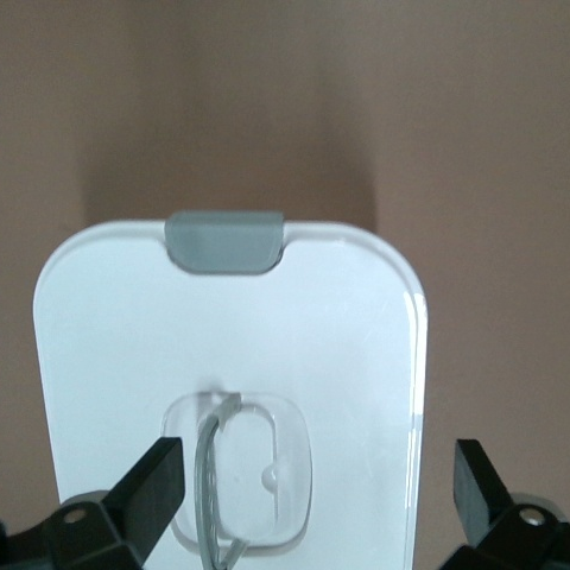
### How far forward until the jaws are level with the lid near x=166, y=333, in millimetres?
113mm

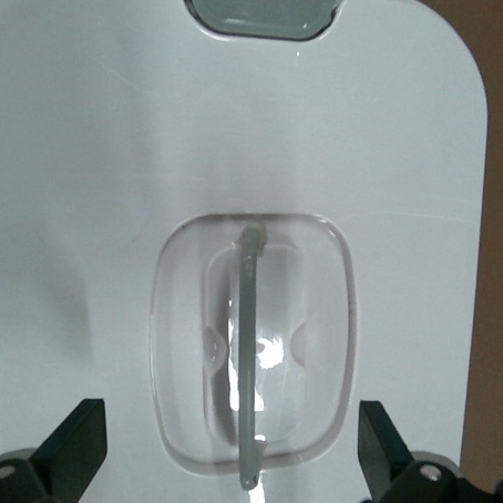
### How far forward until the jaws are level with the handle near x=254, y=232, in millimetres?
36mm

